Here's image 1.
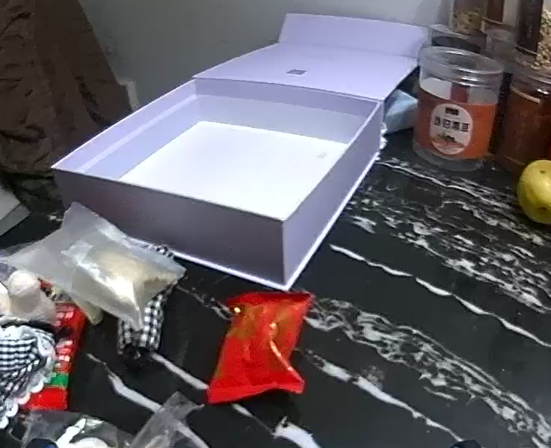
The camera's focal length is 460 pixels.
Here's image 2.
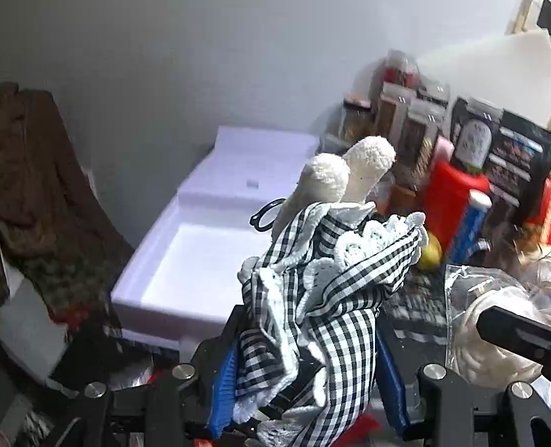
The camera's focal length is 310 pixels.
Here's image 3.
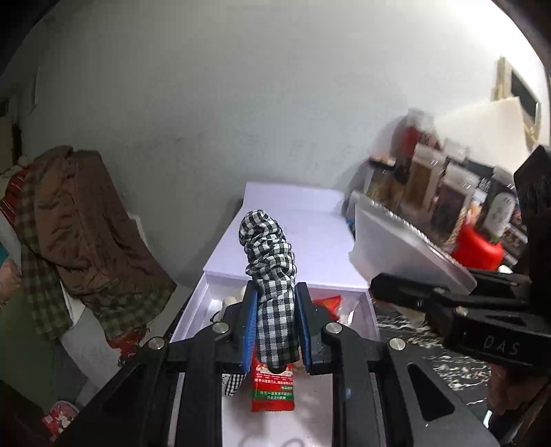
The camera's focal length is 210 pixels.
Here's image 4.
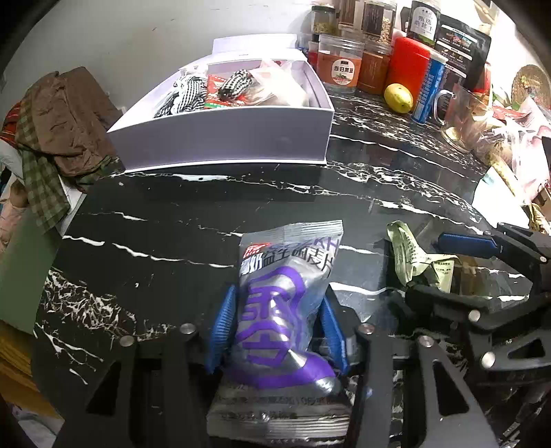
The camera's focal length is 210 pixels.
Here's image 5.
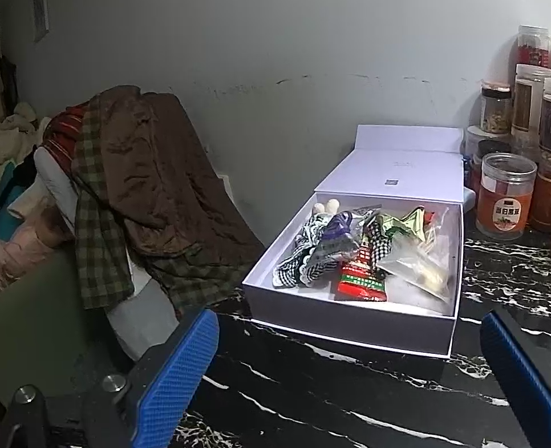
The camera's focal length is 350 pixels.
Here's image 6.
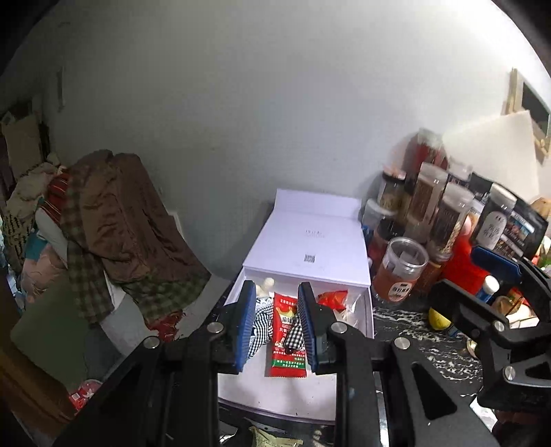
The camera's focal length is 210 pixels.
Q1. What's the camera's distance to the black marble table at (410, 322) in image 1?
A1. 11.1 inches

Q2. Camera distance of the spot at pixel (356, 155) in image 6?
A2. 17.7 inches

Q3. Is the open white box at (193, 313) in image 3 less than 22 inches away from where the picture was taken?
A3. yes

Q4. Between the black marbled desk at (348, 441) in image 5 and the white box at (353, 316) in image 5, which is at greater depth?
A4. the white box

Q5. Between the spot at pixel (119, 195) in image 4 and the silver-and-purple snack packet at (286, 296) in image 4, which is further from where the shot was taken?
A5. the spot at pixel (119, 195) in image 4

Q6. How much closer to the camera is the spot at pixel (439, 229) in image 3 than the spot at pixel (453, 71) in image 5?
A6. 11.8 inches

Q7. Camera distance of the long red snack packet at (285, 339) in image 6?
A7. 10.7 inches

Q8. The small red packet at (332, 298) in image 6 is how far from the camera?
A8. 12.0 inches

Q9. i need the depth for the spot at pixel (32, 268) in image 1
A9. 9.0 inches

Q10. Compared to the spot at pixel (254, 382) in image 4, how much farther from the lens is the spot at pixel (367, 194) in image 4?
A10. 4.3 inches

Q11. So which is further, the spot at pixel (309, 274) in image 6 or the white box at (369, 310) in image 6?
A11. the spot at pixel (309, 274) in image 6

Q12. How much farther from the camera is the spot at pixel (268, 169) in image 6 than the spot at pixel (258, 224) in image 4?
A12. 15.7 inches

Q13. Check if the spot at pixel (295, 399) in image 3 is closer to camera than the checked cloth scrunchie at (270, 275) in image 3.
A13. no

